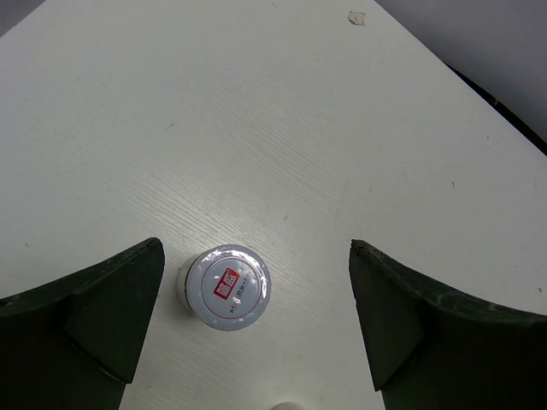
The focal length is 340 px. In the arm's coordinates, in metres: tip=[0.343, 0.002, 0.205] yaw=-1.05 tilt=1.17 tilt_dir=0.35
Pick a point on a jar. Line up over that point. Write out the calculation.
Jar: at (227, 287)
Spot straight below the gripper: (208, 264)
Offset right in the image ~ 0.014 m
Offset up in the image ~ -0.015 m
Image right, in the arm's axes = (cos(yaw), sin(yaw)) = (cos(-1.05), sin(-1.05)) = (0.498, -0.867)
Image up, in the arm's axes = (-sin(yaw), cos(yaw)) = (0.867, 0.498)
Move = offset right * image right + offset up * image up = 0.014 * (0.498, -0.867) + (-0.015) * (0.867, 0.498) = (-0.006, -0.020) m
Target = tip + move = (0.343, 0.002) + (-0.006, -0.020) = (0.337, -0.018) m
Length of the move = sqrt((-0.006)**2 + (-0.020)**2) = 0.021 m
Lined up to begin with (within 0.02 m)? 0.021 >= 0.02, so no
